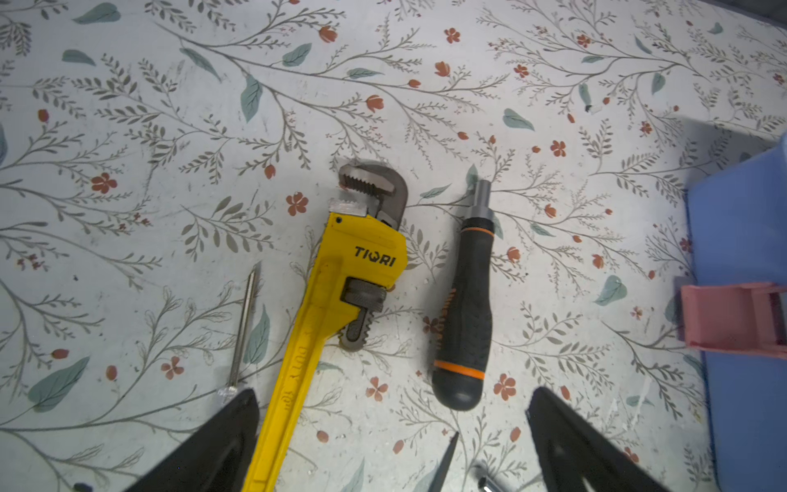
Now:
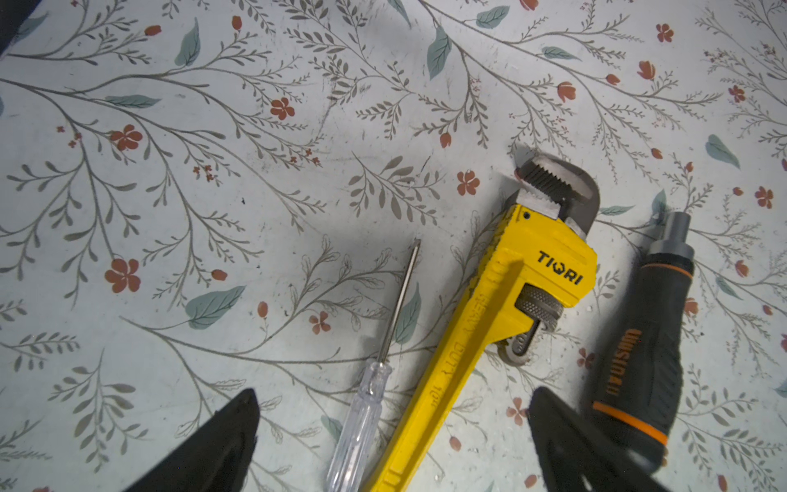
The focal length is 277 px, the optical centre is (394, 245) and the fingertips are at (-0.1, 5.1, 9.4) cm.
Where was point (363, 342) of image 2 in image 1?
[219, 373]
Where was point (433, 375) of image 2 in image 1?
[281, 382]
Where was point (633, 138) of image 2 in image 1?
[440, 128]
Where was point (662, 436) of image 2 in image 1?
[478, 372]
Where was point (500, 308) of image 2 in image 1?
[328, 306]
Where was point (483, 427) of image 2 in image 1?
[346, 413]
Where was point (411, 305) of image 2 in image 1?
[260, 326]
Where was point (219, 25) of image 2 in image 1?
[25, 122]
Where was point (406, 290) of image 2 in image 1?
[250, 314]
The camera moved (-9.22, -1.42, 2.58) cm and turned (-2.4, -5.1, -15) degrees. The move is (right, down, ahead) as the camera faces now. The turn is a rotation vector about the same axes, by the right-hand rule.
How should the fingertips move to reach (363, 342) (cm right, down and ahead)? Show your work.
Same point in image 1: (219, 373)
Lens distortion: small
Corrected for the turn = (219, 373) rotated by (2.4, 5.1, 15) degrees = (230, 310)
Shift in x = 230 - 363 = -133 px
Pixels from centre = 230 - 394 = -164 px
Depth = (focal length × move right - pixels from centre × move ahead) / shift = (277 × (-9.22) - (-164) × 2.58) / (-133) = (-2553.94 - (-423.12)) / (-133) = -2130.82 / (-133) = 16.0 cm
Right of the camera ≈ -1.8 cm
Down from the camera ≈ 5.2 cm
Offset = (right, down, depth) - fingertips = (-1.8, 5.2, 16.0) - (-0.1, 5.1, 9.4) = (-1.7, 0.1, 6.6) cm
Between the fingers? no
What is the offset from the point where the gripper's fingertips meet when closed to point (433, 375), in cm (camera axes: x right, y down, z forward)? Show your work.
Same point in image 1: (281, 382)
Lens distortion: small
Corrected for the turn = (281, 382) rotated by (2.4, 5.1, 15) degrees = (282, 335)
Shift in x = 282 - 433 = -151 px
Pixels from centre = 282 - 394 = -112 px
Depth = (focal length × move right - pixels from centre × move ahead) / shift = (277 × (-9.22) - (-112) × 2.58) / (-151) = (-2553.94 - (-288.96)) / (-151) = -2264.98 / (-151) = 15.0 cm
Right of the camera ≈ 2.1 cm
Down from the camera ≈ 6.6 cm
Offset = (right, down, depth) - fingertips = (2.1, 6.6, 15.0) - (-0.1, 5.1, 9.4) = (2.2, 1.5, 5.6) cm
Between the fingers? no
